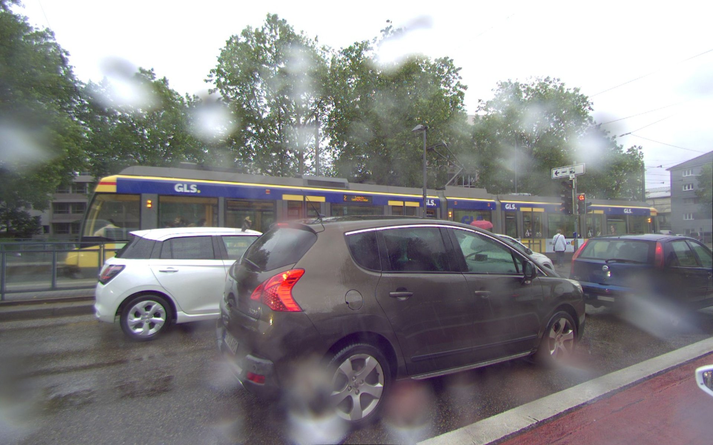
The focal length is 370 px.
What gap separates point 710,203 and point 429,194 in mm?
70739

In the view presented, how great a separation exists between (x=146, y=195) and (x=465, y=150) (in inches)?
1681

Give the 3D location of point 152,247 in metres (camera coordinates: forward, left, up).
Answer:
(5.10, 2.89, -0.30)

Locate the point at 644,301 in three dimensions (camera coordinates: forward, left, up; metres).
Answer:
(5.73, -4.47, -1.15)

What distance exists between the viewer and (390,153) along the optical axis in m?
29.8

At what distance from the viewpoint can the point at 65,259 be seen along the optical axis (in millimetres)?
9422

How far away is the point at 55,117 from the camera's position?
26.5 meters

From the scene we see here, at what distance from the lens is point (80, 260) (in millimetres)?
9482

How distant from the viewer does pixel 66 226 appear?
9.38 metres

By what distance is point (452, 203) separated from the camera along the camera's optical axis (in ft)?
52.2

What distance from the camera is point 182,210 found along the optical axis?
10505 millimetres

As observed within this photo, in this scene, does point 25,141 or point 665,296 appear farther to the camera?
point 25,141

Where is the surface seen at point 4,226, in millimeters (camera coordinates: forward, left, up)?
(55667, 54048, -148)

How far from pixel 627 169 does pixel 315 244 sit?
80.9 m

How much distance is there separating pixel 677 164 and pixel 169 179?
96206mm

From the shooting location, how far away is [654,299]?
568 centimetres

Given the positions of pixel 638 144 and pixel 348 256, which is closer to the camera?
pixel 348 256

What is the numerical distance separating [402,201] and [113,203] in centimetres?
1003

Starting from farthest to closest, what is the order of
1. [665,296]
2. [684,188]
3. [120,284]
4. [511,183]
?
1. [684,188]
2. [511,183]
3. [665,296]
4. [120,284]

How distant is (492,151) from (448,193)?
32299mm

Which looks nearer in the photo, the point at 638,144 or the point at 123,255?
the point at 123,255

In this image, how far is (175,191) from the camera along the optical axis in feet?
34.3

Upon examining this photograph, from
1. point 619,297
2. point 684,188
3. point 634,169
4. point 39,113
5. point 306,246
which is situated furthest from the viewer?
point 684,188
